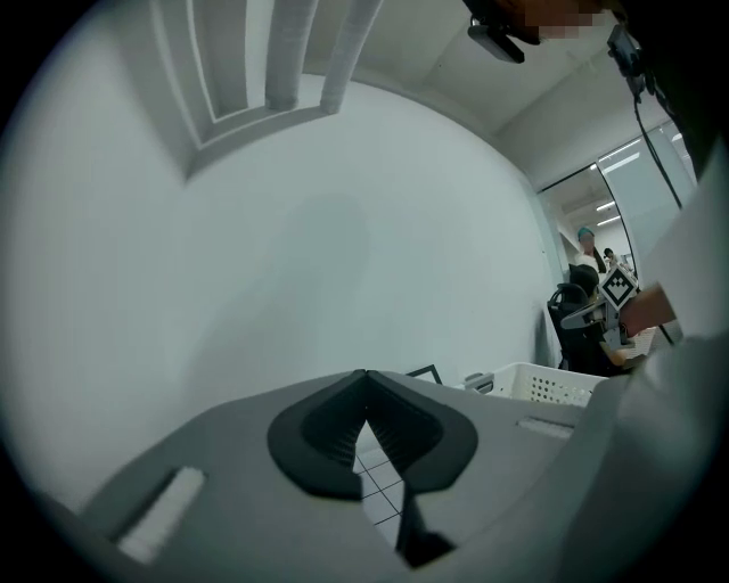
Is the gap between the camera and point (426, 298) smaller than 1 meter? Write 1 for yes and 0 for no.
1
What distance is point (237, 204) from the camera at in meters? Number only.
0.405
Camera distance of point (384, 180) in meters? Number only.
0.594
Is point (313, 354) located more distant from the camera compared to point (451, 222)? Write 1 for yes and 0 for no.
0
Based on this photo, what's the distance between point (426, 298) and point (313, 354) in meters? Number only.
0.391
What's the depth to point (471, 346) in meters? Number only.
0.597
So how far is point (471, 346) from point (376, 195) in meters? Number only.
0.677
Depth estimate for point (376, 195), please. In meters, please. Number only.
0.567
